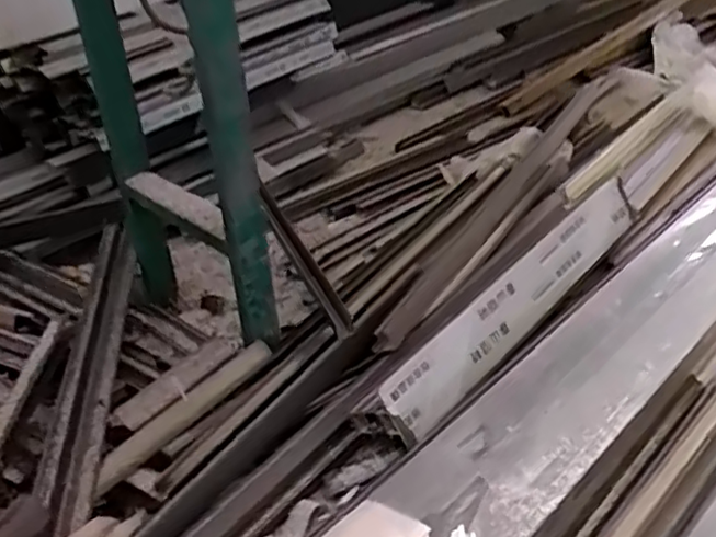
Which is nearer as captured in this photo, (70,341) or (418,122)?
(70,341)

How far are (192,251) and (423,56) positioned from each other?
737mm

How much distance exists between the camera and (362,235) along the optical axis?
1.07m

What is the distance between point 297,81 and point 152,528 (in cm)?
88.4

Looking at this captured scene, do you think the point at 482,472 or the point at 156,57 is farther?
the point at 156,57

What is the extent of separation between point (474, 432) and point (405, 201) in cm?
53.4

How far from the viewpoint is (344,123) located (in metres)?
1.38

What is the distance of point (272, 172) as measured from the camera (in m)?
1.22

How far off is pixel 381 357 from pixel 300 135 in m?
0.58

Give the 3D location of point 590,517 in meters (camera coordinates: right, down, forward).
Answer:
(0.203, 0.218, 0.645)

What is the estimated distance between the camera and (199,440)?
0.73m

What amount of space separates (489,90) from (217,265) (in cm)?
80.6

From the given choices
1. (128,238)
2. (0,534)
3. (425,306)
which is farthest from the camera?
(128,238)

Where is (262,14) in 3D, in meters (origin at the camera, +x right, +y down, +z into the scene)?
(-0.161, -0.429, 1.246)

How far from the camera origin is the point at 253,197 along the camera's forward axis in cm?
69.5

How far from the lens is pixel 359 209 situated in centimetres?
111.9

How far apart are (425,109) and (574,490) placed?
1.03 m

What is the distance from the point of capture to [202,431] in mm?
737

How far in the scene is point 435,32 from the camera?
1592 mm

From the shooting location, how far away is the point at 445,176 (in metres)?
1.18

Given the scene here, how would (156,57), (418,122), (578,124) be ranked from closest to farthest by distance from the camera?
(156,57) → (578,124) → (418,122)

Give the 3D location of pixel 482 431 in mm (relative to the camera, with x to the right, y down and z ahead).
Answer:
(113, 147, 664)

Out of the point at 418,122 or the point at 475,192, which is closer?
the point at 475,192
